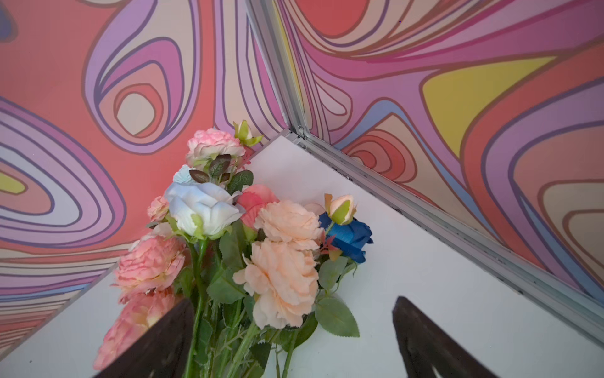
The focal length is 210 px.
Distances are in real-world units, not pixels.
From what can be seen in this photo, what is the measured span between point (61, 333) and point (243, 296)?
392 millimetres

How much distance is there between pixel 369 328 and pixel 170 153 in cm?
42.0

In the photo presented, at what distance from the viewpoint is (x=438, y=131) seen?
244 millimetres

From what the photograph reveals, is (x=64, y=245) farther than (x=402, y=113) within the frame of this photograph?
Yes

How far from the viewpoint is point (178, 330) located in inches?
3.26

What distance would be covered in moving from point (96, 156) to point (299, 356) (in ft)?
1.370

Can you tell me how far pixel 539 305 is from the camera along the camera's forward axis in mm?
205

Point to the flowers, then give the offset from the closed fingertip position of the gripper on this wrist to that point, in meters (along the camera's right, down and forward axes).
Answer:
[281, 261], offset (-0.006, 0.006, 0.081)

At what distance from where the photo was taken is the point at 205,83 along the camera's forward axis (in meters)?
0.386

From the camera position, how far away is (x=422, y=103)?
0.786 ft

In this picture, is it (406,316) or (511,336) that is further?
(511,336)

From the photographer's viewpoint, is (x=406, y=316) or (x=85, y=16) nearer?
(x=406, y=316)

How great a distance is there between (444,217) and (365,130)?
0.169 metres

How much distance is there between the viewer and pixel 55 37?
0.271 m

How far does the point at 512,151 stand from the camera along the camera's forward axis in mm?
196

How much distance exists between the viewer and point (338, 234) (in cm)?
22.3

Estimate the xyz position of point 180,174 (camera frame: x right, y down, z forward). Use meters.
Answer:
(-0.177, -0.022, 0.342)

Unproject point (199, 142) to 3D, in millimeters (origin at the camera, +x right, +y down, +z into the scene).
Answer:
(-110, -53, 260)
